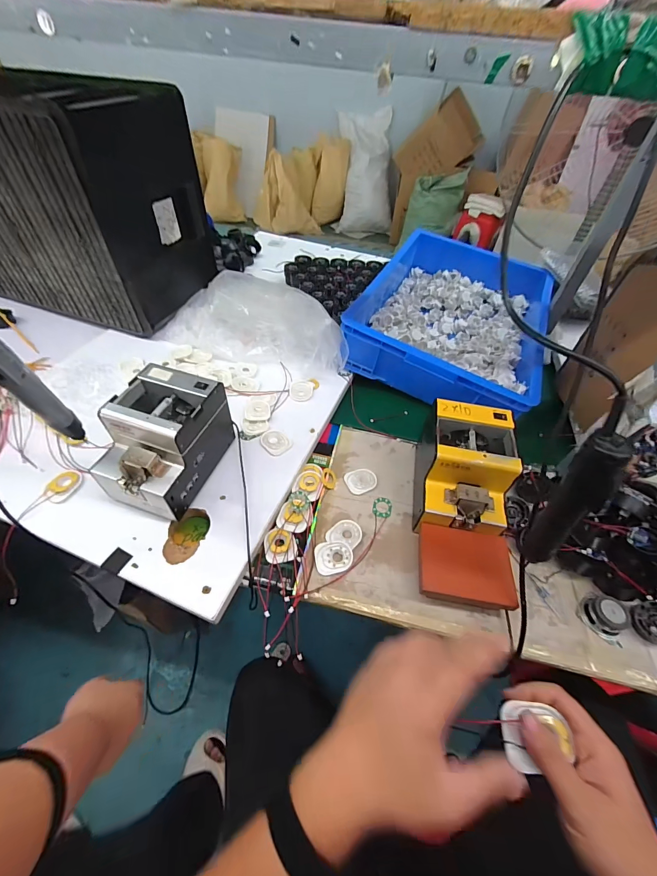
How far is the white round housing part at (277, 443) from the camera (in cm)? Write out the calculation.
Edges: (265, 432), (285, 453)
Real span: about 5.4 cm
Span in the image = sqrt((285 - 265)^2 + (453 - 432)^2) = 29 px
Focal length: about 350 px
Depth = focal length * real span / span in the image = 350 * 5.4 / 29 = 65.2 cm
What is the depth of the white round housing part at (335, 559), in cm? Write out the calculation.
Edges: (314, 559), (353, 559)
Real span: about 6.1 cm
Span in the image = 353 - 314 = 39 px
Depth = focal length * real span / span in the image = 350 * 6.1 / 39 = 54.7 cm
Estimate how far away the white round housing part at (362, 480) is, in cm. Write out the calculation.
Edges: (343, 480), (377, 480)
Real span: about 6.3 cm
Span in the image = 377 - 343 = 34 px
Depth = focal length * real span / span in the image = 350 * 6.3 / 34 = 64.9 cm
